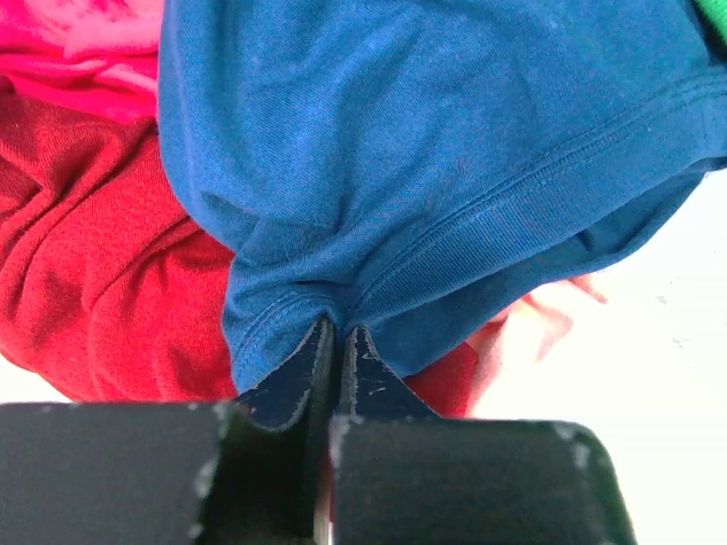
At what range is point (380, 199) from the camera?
0.449ft

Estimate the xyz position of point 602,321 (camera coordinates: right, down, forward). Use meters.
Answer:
(0.086, 0.018, 0.160)

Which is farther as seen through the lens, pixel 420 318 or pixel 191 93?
pixel 420 318

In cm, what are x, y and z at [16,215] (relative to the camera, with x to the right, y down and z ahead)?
(-10.6, -1.8, 13.6)

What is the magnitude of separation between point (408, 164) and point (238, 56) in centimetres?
5.7

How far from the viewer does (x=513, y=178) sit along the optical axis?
0.433ft

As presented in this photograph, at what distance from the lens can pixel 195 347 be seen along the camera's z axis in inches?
6.28

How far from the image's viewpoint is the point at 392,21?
129mm

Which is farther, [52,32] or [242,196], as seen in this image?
[52,32]

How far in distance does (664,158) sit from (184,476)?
156mm

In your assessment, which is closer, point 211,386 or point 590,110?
point 590,110

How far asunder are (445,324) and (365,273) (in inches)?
1.38

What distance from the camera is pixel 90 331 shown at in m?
0.153

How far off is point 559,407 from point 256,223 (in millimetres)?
126

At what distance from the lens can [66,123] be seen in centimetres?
13.9

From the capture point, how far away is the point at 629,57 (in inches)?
5.35

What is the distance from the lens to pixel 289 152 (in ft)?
0.415
